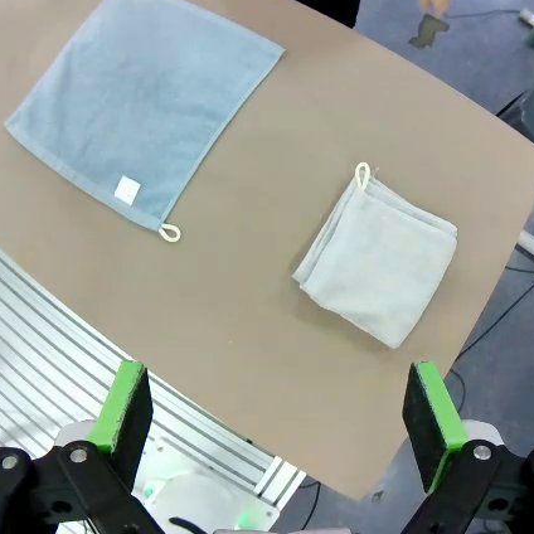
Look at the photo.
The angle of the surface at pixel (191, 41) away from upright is 89 deg.
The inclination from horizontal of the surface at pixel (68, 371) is 1 deg.
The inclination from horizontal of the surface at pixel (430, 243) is 6 deg.
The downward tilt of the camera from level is 83 deg.
